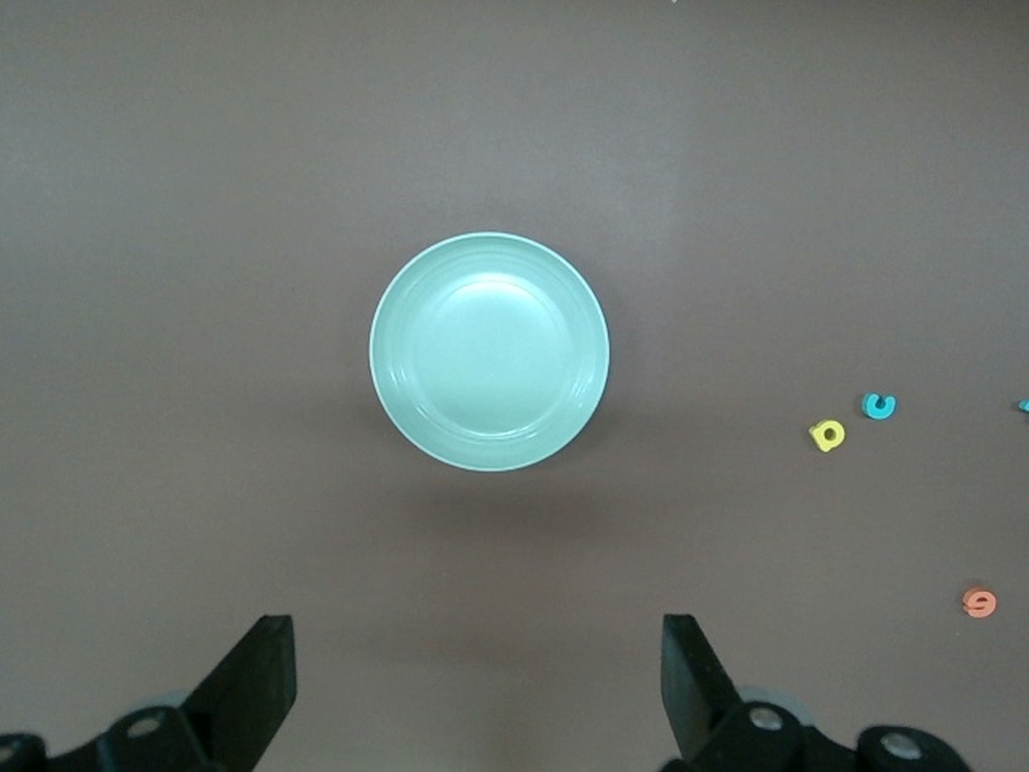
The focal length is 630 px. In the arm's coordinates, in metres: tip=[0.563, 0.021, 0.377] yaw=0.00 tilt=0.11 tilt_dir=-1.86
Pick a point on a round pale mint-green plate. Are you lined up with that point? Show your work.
Round pale mint-green plate: at (487, 346)
Going straight down, the gripper lands at: (521, 378)
Offset right in the image ≈ -0.029 m
Offset up in the image ≈ 0.027 m
Image right, in the arm's axes = (cos(yaw), sin(yaw)) = (cos(0.00), sin(0.00)) = (1.000, 0.000)
Image up, in the arm's axes = (-sin(yaw), cos(yaw)) = (0.000, 1.000)
Move = offset right · image right + offset up · image up = -0.029 · (1.000, 0.000) + 0.027 · (0.000, 1.000) = (-0.029, 0.027) m
Target = tip + move = (0.563, 0.021) + (-0.029, 0.027) = (0.534, 0.048) m
Length of the move = √((-0.029)² + 0.027²) = 0.040 m
Lined up (within 0.02 m)? 0.040 ≥ 0.02, so no
